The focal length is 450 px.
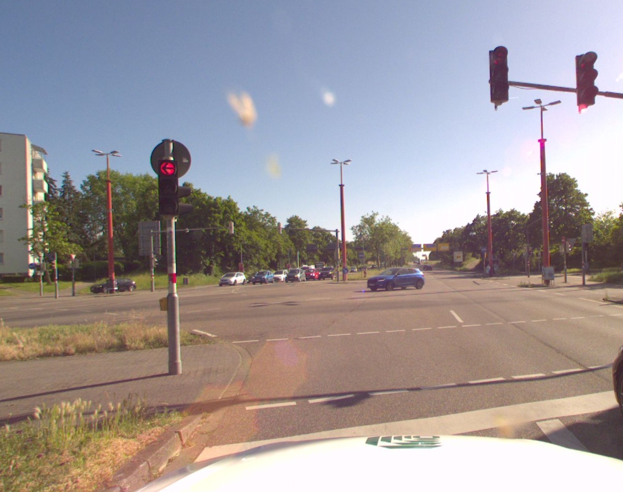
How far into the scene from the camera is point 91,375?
7.66 meters

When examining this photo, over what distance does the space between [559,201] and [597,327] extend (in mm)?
56823

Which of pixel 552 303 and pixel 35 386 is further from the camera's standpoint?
pixel 552 303

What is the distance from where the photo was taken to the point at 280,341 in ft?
33.2

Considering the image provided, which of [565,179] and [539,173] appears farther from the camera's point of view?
[565,179]

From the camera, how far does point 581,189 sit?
61510mm

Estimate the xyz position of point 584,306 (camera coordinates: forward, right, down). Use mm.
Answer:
(14232, 9517, 2066)

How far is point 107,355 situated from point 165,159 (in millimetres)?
4383

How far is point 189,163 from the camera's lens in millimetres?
7573

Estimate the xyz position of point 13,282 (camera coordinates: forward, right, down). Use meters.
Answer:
(59.58, -32.96, 4.27)

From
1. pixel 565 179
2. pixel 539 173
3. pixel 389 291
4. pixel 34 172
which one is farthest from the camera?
pixel 34 172

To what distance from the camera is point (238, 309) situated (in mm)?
18401

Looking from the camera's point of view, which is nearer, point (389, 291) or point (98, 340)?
point (98, 340)

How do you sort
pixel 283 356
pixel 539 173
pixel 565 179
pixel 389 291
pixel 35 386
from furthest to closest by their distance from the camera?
pixel 565 179
pixel 539 173
pixel 389 291
pixel 283 356
pixel 35 386

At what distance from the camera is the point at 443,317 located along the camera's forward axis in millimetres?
12743

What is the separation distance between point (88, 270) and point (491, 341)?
62.6 m

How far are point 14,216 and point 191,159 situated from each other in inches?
2613

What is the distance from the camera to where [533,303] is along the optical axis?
16.1 metres

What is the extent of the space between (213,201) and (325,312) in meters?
54.7

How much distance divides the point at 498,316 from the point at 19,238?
66.2m

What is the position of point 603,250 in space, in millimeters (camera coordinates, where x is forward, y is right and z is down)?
(59740, 42806, 598)

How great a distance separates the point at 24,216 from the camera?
65053 mm

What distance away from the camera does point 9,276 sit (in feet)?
195
